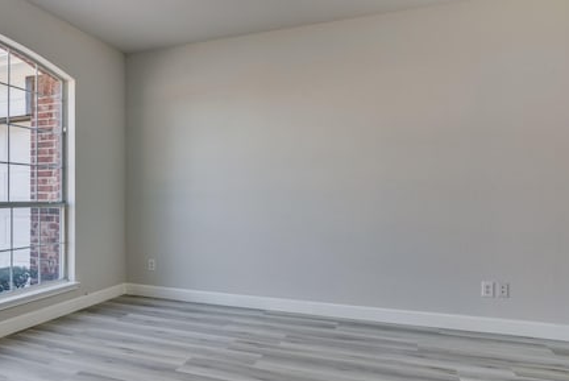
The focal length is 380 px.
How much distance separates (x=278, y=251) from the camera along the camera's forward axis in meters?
3.59

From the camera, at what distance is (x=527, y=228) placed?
3.10 meters

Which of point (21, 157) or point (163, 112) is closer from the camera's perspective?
point (21, 157)

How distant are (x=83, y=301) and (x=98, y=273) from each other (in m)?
0.31

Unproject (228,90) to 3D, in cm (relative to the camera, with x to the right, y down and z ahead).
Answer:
(-57, -99, 374)

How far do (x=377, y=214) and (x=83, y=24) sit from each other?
3.14 metres

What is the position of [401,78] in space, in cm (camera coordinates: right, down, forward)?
(96, -94, 333)

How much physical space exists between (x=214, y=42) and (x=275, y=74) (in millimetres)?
750

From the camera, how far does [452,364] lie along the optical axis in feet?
8.31

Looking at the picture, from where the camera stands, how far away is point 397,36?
132 inches

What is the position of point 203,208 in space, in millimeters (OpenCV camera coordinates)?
(-835, 189, 3797)

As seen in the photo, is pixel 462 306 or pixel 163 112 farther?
pixel 163 112

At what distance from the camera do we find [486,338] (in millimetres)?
3023

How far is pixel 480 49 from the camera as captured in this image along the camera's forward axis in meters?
3.19

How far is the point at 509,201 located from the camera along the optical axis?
3.13m

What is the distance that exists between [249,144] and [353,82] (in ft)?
3.59

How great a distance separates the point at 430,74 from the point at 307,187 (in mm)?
1373

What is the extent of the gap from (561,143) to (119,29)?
12.5ft

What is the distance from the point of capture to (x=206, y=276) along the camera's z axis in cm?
378

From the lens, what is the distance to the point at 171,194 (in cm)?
390

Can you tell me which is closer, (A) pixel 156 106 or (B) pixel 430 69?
(B) pixel 430 69
